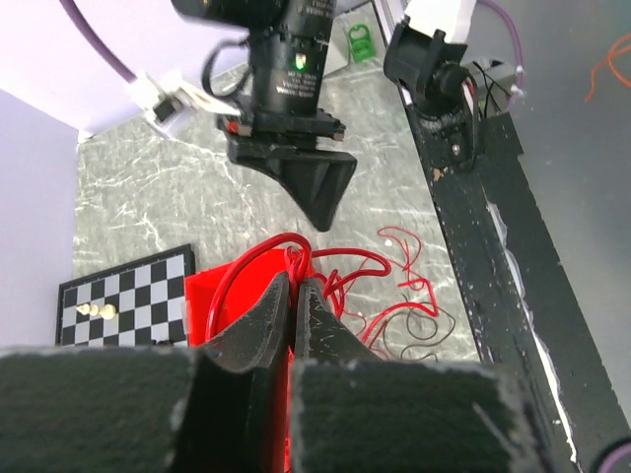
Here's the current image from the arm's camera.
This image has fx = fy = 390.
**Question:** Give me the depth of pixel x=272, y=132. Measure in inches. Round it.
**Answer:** 12 inches

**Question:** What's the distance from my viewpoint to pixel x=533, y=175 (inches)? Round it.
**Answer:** 19 inches

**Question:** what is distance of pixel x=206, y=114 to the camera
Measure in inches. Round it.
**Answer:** 29 inches

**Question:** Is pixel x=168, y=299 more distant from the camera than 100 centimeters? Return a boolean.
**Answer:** false

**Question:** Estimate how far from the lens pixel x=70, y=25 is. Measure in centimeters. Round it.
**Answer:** 64 centimeters

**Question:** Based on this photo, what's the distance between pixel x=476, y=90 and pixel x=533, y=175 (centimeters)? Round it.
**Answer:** 15 centimeters

